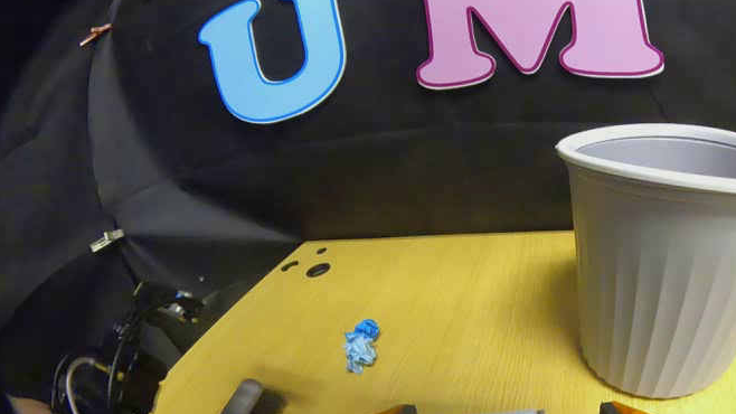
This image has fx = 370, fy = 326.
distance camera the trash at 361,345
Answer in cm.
Its depth is about 37.5 centimeters.
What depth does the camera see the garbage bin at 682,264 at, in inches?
The depth is 5.5 inches.
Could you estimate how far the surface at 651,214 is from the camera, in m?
Its depth is about 0.147 meters.
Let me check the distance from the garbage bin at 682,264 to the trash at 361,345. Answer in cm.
It's about 33.2 centimeters.
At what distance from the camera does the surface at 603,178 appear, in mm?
It's 168 millimeters away.
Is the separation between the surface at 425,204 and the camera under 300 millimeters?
No
